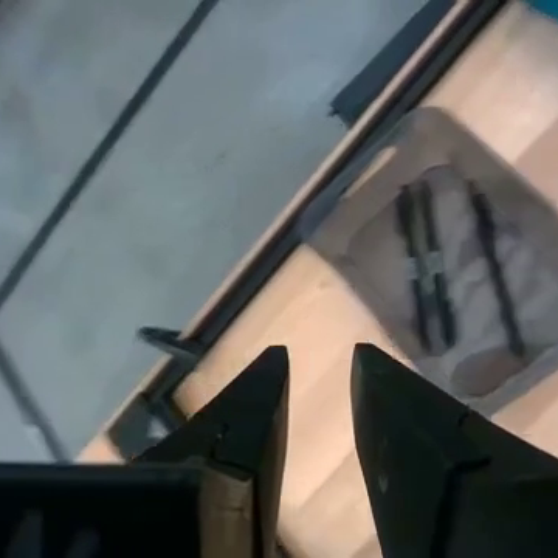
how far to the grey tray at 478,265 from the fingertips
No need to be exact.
About 334 mm.
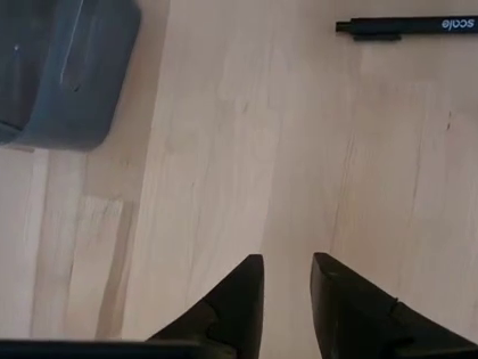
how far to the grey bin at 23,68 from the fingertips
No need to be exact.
About 285 mm.
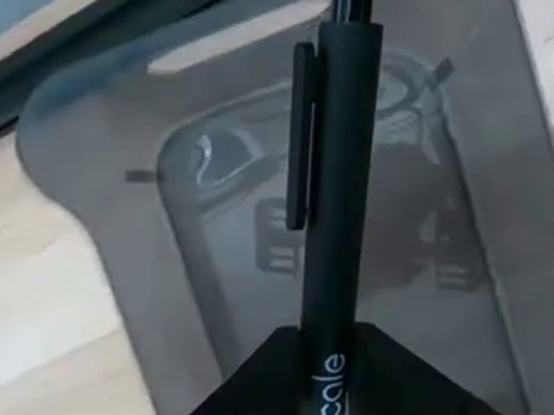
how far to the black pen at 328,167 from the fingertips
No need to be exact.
About 38 mm.
